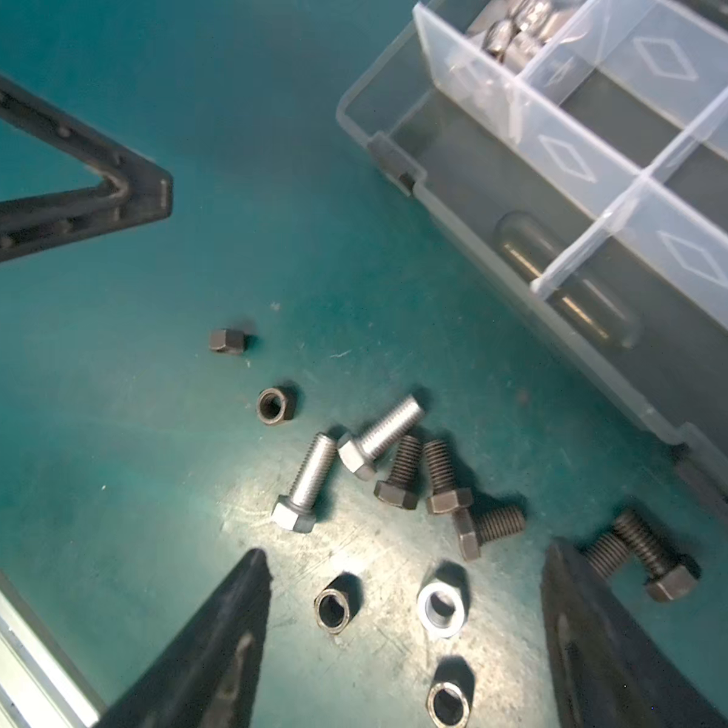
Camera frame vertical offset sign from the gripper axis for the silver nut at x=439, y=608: down
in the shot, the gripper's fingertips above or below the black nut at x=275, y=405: below
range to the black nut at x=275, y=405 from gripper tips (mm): 182
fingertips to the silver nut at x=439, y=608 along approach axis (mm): 73
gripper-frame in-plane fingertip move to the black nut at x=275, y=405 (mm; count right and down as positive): -73, 59
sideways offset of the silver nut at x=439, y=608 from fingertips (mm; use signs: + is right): 27
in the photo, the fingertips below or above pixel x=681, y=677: above
